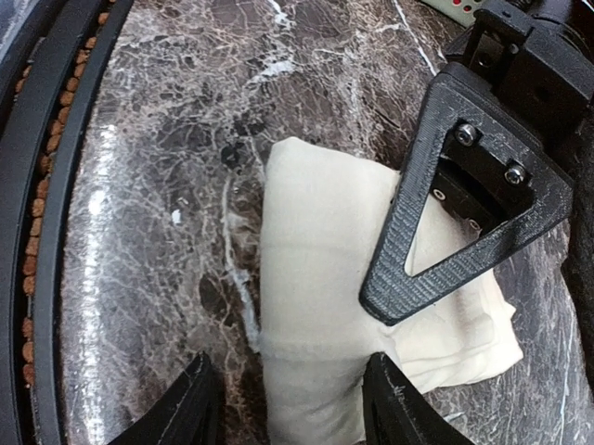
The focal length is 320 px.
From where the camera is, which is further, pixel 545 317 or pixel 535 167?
pixel 545 317

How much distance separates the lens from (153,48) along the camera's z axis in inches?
4.97

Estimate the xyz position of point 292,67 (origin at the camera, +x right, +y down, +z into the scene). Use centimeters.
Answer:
(0.2, -8.0, 15.0)

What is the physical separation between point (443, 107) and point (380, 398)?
0.089 metres

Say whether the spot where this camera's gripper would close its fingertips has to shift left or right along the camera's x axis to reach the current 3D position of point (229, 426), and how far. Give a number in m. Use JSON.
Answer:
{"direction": "left", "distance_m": 0.021}

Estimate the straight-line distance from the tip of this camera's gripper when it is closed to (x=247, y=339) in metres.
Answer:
0.023

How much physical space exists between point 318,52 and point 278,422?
175 mm

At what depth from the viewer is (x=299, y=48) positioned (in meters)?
0.156

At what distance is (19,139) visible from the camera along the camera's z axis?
0.312 ft

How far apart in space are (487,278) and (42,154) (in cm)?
21.3

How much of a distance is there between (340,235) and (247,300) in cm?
4.3

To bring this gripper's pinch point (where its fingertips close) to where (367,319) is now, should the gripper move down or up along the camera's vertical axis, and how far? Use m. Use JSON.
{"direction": "up", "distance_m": 0.023}

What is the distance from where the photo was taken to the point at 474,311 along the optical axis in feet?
0.391

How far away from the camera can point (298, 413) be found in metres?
0.084

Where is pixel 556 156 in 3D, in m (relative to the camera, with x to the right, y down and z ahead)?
(0.085, -0.021, 0.075)

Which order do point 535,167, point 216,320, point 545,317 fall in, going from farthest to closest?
point 545,317
point 216,320
point 535,167

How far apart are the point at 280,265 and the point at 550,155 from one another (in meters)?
0.094

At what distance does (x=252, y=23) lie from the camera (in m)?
0.150

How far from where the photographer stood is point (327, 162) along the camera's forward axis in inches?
3.95

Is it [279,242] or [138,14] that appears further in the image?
[138,14]

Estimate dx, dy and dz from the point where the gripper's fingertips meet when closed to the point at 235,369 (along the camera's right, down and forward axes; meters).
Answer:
(-0.019, 0.000, 0.010)

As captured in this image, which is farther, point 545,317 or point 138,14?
point 545,317

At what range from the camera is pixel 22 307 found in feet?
0.278

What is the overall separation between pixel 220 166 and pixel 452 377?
13.6 centimetres

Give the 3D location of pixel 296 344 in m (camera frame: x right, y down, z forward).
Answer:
(0.002, 0.035, 0.086)

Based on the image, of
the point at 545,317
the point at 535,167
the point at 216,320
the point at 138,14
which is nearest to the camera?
the point at 535,167

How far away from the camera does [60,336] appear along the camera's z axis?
8.5 centimetres
